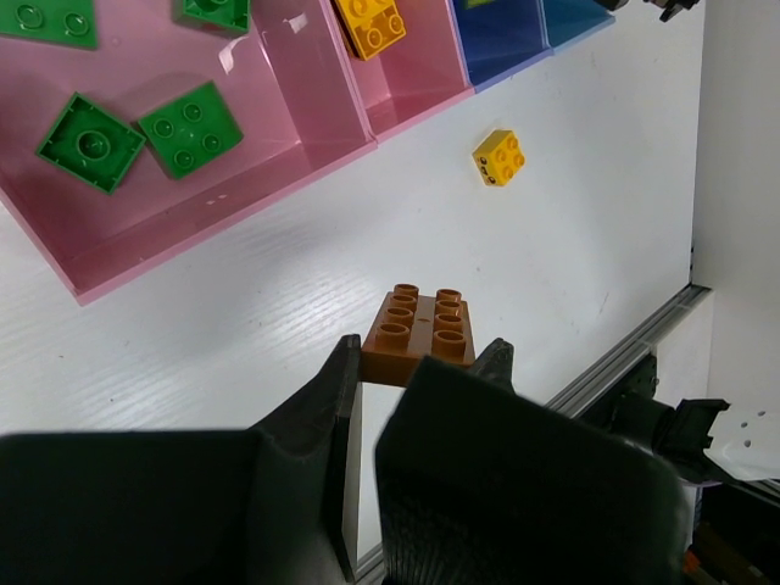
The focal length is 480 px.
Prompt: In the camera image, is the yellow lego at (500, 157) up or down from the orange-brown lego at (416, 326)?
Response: up

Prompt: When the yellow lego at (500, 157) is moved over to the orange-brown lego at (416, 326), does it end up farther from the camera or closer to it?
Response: closer

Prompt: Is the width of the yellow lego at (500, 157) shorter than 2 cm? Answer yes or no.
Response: no

